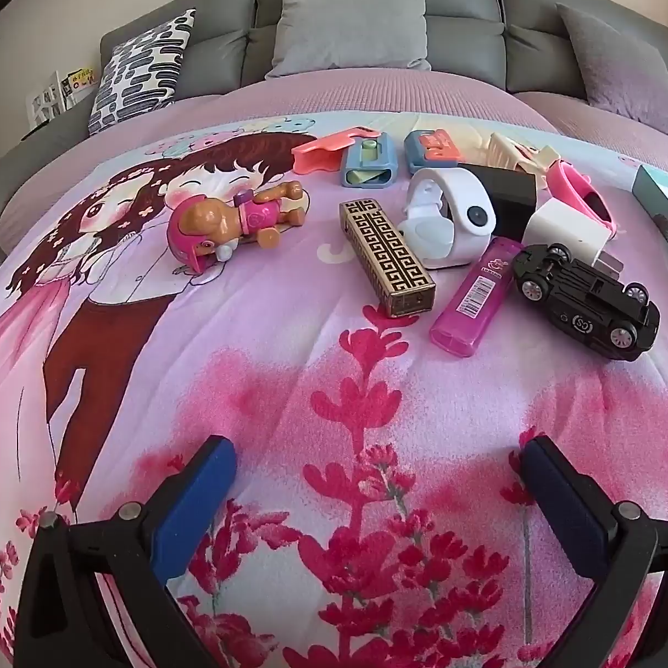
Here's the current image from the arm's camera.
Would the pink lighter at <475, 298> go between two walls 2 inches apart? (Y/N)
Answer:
Y
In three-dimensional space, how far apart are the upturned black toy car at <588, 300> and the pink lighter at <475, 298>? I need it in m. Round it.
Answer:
Looks like 0.05 metres.
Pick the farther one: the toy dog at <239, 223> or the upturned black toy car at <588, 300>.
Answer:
The toy dog, it's more distant.
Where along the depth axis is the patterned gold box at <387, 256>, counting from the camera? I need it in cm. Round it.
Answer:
Close to 14 centimetres.
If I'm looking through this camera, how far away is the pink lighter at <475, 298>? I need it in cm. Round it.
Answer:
13 centimetres from the camera.
